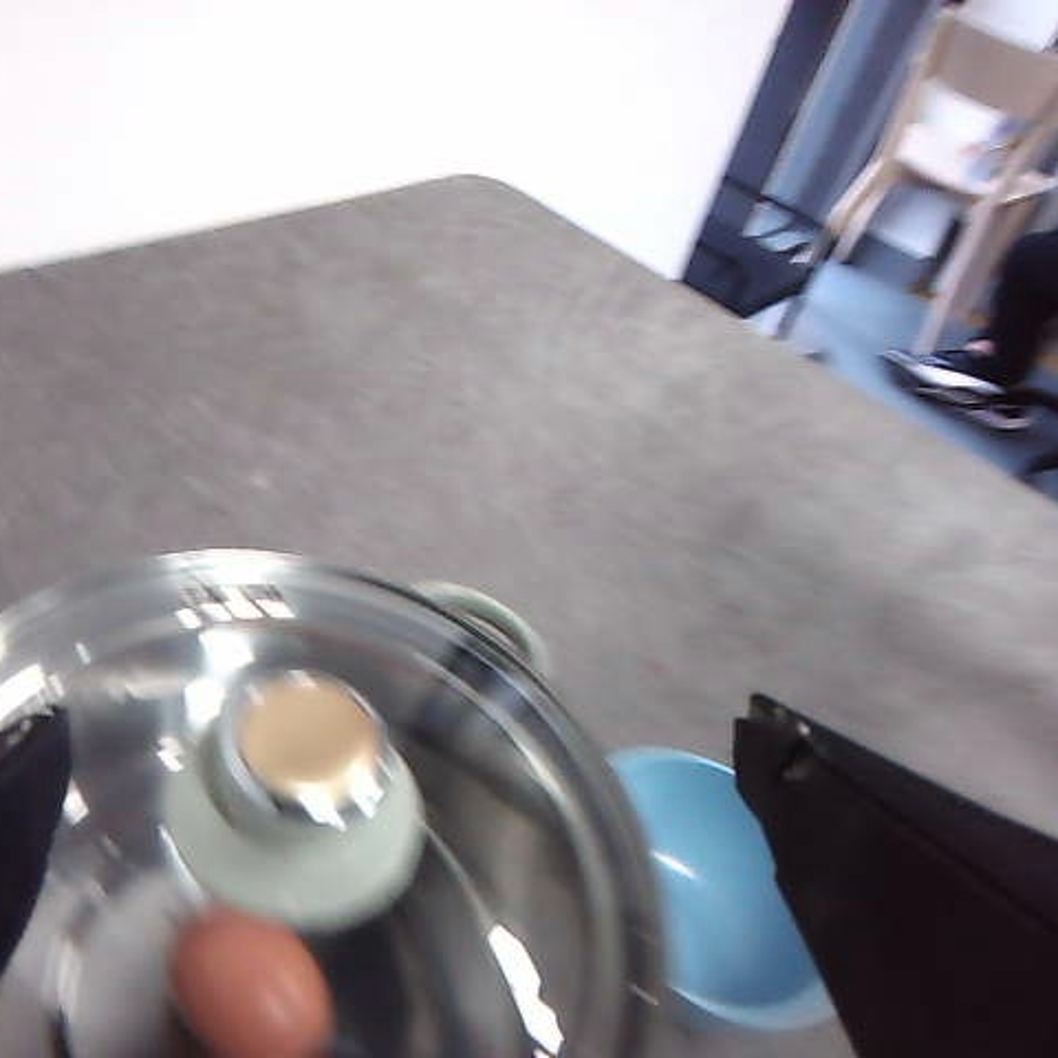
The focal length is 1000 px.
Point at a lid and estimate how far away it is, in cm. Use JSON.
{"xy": [128, 664], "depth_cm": 36.0}
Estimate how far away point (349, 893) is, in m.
0.264
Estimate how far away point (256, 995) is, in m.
0.320
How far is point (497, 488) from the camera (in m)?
0.678
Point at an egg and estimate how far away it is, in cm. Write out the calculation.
Position in the image: (252, 988)
Edge pixels: (173, 983), (327, 983)
Apparent span = 327 − 173 = 154 px
True span ≈ 5.0 cm
Distance from the camera = focal length × true span ÷ apparent span = 1000 × 5.0 ÷ 154 = 32.5 cm
